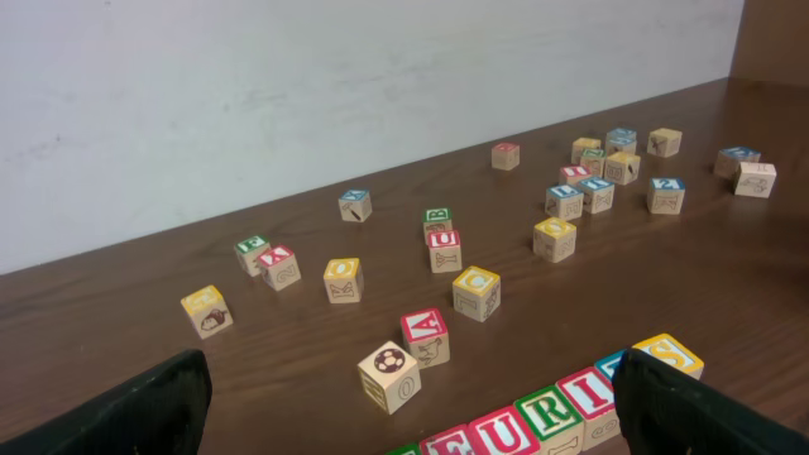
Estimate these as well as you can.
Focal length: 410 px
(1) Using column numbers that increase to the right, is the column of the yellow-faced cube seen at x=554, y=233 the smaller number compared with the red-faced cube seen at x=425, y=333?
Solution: No.
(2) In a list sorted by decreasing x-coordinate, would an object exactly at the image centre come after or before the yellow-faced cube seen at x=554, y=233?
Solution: After.
